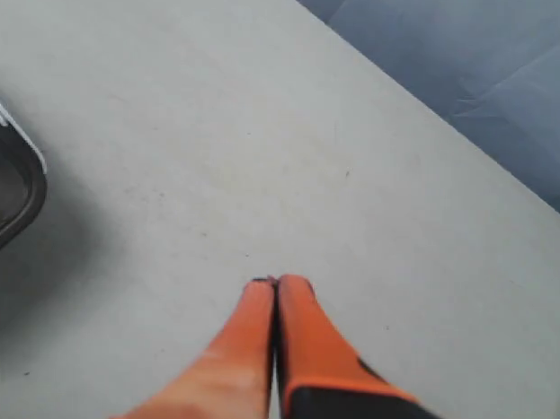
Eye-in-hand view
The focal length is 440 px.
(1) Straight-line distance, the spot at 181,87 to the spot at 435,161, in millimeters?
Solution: I get 363 mm.
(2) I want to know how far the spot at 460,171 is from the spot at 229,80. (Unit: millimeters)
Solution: Approximately 358 mm.
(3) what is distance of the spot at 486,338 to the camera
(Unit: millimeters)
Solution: Looks like 577 mm.
